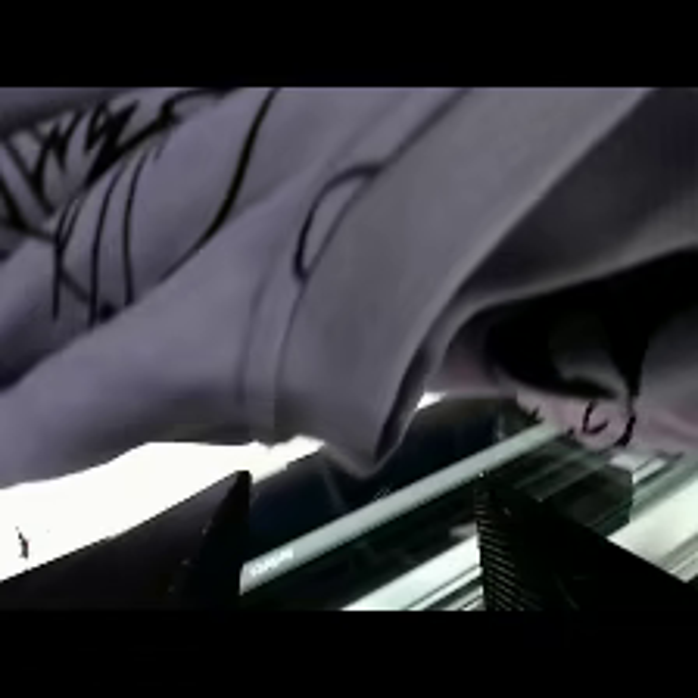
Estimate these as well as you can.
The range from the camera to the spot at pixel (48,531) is 27 cm.
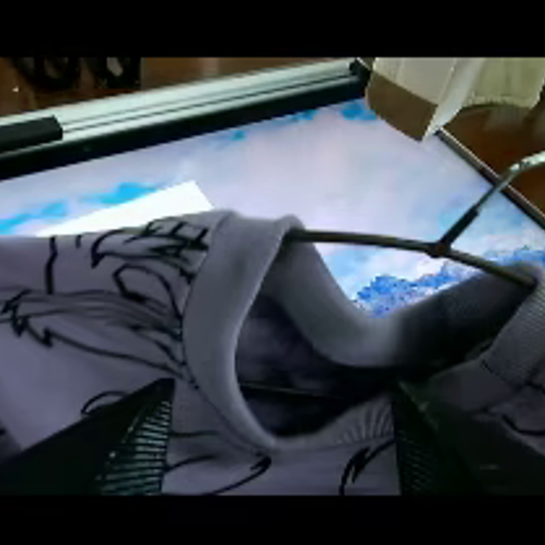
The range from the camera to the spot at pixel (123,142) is 94 cm.
